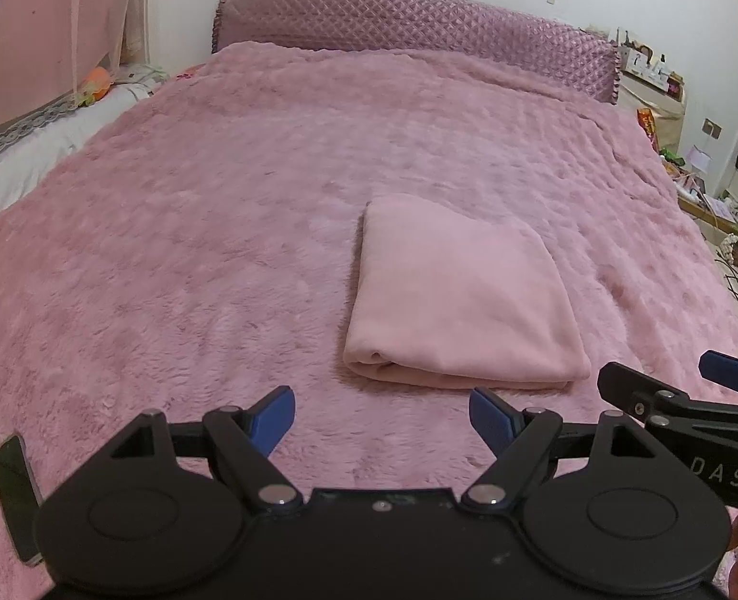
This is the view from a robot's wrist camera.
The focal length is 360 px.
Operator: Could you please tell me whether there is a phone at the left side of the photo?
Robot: Yes, there is a phone at the lower left.
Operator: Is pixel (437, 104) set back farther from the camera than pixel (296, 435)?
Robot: Yes
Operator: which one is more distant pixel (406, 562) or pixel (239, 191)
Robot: pixel (239, 191)
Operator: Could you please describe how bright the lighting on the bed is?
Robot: Fairly bright and even.
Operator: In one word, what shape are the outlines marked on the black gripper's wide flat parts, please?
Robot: Oval
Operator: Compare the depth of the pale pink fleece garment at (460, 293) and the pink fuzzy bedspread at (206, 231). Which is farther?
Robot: pink fuzzy bedspread
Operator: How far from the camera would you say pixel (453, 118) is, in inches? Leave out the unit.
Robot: 41.3
